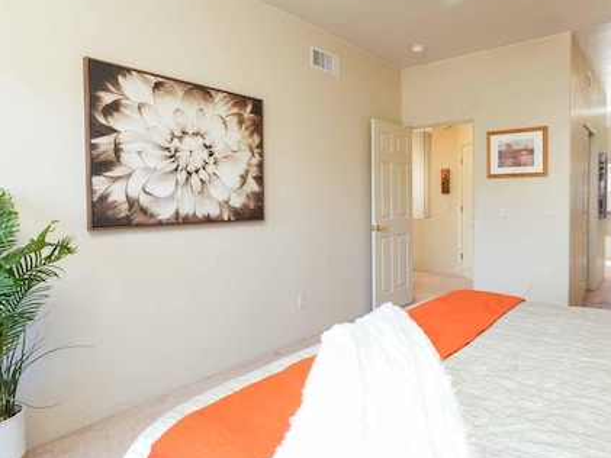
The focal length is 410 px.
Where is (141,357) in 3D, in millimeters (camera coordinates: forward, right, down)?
(2544, -937, 743)

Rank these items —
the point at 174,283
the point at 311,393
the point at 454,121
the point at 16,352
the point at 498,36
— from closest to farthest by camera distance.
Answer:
the point at 311,393 < the point at 16,352 < the point at 174,283 < the point at 498,36 < the point at 454,121

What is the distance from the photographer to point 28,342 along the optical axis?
2.12 metres

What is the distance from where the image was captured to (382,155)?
414 cm

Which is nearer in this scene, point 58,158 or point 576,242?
point 58,158

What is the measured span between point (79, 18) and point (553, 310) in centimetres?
285

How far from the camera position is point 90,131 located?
2.24 meters

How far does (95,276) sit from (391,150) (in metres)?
3.00

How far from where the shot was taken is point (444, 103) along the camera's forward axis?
13.8ft

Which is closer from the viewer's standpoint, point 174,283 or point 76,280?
point 76,280

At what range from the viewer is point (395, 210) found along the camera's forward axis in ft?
14.3

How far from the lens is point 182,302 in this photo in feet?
8.89

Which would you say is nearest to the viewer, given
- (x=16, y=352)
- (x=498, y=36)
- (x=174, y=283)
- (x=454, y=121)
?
(x=16, y=352)

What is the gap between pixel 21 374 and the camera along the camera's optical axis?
2080 mm

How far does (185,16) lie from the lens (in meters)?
2.64

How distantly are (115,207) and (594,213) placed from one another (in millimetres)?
5385

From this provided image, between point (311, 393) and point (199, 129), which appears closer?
point (311, 393)

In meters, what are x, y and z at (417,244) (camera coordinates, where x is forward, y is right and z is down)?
(6.80, 1.90, 0.25)

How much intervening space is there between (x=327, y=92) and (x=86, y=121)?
80.0 inches

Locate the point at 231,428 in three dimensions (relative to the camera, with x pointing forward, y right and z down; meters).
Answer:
(1.05, -0.17, 0.48)

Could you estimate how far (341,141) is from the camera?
380cm

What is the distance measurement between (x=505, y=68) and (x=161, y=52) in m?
3.06

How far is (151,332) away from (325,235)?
1.65 meters
